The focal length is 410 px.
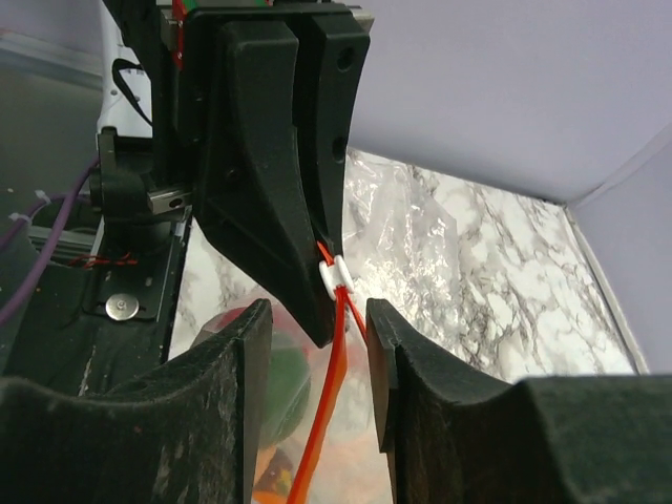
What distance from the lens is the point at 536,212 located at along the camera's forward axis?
2.626 feet

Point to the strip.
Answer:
[326,419]

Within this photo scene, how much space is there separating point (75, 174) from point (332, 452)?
0.419 m

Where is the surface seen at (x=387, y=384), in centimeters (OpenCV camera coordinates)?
(1.1, 2.8, 8.9)

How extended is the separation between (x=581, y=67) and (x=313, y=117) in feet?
2.135

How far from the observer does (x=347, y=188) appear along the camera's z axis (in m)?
0.629

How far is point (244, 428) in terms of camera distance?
0.096 m

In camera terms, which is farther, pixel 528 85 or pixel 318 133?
pixel 528 85

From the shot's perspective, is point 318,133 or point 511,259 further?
point 511,259

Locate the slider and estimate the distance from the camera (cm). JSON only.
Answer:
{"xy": [336, 275], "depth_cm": 15.7}

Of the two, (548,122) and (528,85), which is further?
(548,122)

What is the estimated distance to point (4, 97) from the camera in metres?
0.489

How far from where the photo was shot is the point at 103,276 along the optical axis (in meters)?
0.419

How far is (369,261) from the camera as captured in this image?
0.569m

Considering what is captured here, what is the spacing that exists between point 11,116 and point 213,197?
0.474m

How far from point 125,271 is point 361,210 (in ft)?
1.079

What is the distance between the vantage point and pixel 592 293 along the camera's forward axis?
731mm

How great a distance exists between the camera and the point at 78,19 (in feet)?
1.759

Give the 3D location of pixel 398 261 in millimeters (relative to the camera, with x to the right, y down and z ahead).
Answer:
(86, 11, 590)
